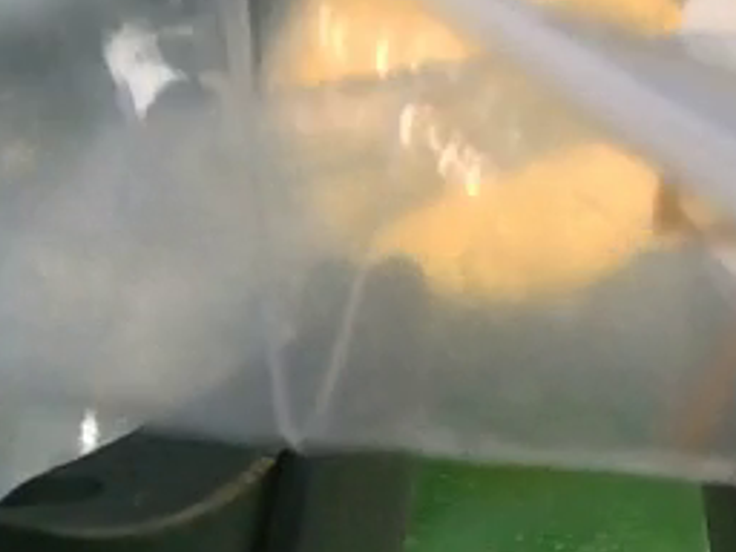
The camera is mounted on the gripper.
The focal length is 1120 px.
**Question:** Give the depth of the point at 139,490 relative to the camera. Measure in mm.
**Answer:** 80 millimeters

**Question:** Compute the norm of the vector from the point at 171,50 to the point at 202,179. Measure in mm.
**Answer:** 30 millimeters

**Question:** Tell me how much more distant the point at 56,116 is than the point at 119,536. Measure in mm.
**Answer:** 202 millimeters

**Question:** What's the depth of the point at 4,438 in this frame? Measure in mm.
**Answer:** 276 millimeters

